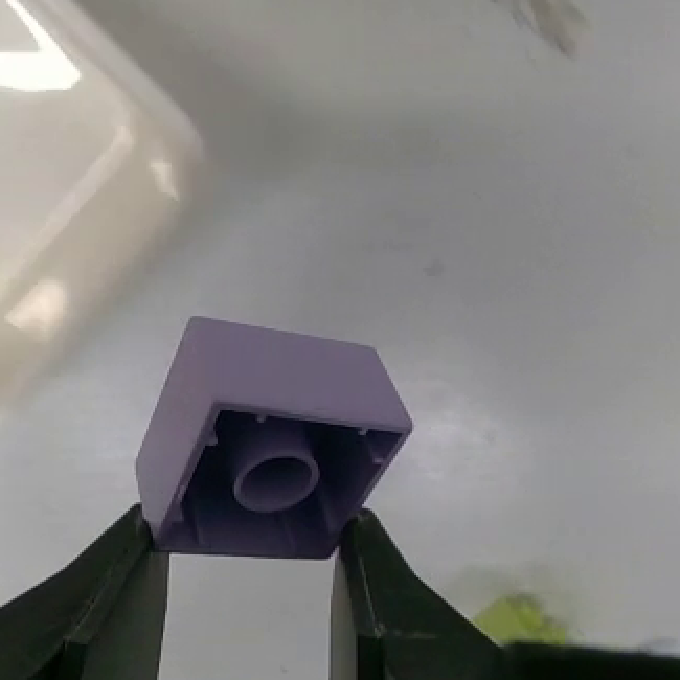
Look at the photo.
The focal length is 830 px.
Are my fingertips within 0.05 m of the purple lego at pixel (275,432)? Yep
